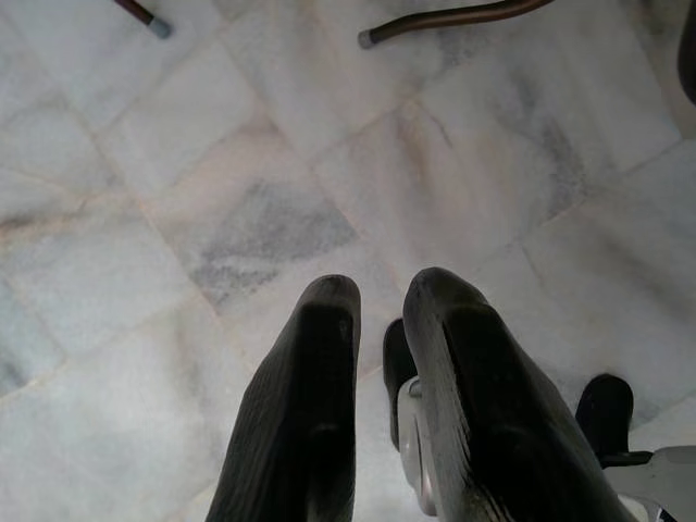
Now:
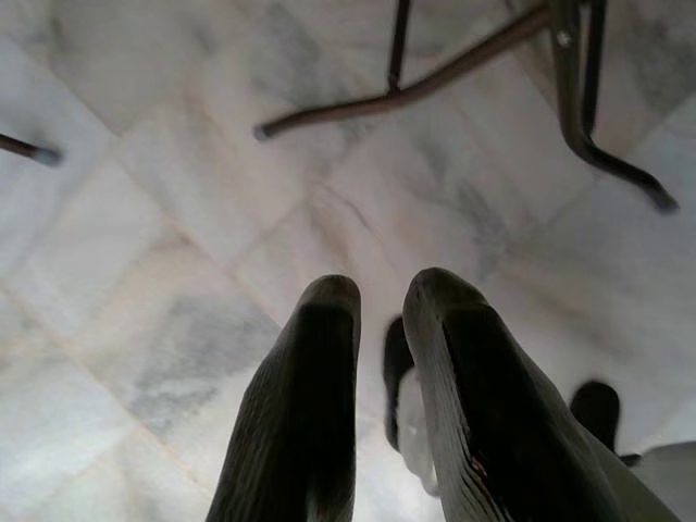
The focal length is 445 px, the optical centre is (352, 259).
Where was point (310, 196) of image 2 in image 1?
[400, 107]
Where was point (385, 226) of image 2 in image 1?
[467, 148]
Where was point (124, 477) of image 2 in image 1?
[175, 339]
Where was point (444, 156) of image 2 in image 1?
[536, 91]
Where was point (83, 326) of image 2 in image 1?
[162, 191]
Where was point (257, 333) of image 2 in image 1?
[326, 226]
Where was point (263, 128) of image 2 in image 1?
[368, 33]
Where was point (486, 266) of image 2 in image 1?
[559, 203]
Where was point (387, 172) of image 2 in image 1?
[478, 97]
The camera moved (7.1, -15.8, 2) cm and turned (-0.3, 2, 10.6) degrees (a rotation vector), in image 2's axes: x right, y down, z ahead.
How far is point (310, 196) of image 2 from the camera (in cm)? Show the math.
In image 1: (400, 107)
Lens distortion: small
With the camera's turn undone = (400, 107) rotated by (0.3, -2, -10.6) degrees = (356, 100)
Parallax in y = 100 - 196 = -96 px
Pixels from centre = 100 - 259 = -159 px
Depth = (focal length * move down - pixels from centre * move ahead) / parallax = (445 * (-15.8) - (-159) * 2) / (-96) = (-7031 - (-318)) / (-96) = -6713 / (-96) = 69.9 cm
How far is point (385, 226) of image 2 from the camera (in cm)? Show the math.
In image 1: (467, 148)
Lens distortion: small
With the camera's turn undone = (467, 148) rotated by (0.3, -2, -10.6) degrees = (428, 129)
Parallax in y = 129 - 226 = -97 px
Pixels from centre = 129 - 259 = -130 px
Depth = (focal length * move down - pixels from centre * move ahead) / parallax = (445 * (-15.8) - (-130) * 2) / (-97) = (-7031 - (-260)) / (-97) = -6771 / (-97) = 69.8 cm
